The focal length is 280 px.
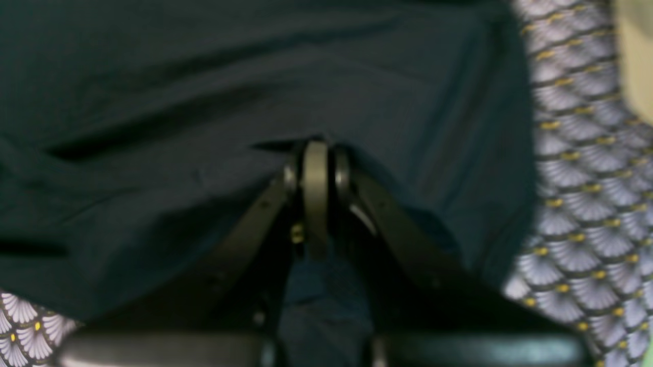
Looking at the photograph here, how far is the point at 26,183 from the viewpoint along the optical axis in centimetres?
18.4

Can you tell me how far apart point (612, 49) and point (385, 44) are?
23.8cm

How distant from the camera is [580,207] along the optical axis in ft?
0.777

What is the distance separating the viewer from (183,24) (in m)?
0.228

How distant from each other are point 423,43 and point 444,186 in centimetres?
13.1

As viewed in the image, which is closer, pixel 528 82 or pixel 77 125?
pixel 77 125

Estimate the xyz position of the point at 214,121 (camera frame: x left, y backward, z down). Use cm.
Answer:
(8.5, -21.0, -4.7)

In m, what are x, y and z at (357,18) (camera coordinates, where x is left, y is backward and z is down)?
(-0.026, -0.240, -0.143)

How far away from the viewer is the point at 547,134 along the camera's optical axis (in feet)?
0.822

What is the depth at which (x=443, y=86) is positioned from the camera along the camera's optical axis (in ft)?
0.776

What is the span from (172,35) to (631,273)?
420 mm

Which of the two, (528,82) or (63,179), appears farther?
(528,82)

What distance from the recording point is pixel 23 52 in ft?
0.684

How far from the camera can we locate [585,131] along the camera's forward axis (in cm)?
25.5

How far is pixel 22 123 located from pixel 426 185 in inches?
11.53

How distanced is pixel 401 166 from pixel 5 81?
0.997ft

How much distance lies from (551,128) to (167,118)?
0.323 m

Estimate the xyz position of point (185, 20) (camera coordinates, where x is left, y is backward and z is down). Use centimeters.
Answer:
(11.6, -22.9, -13.5)

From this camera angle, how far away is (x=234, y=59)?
22.7cm

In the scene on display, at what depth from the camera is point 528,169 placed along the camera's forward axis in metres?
0.241
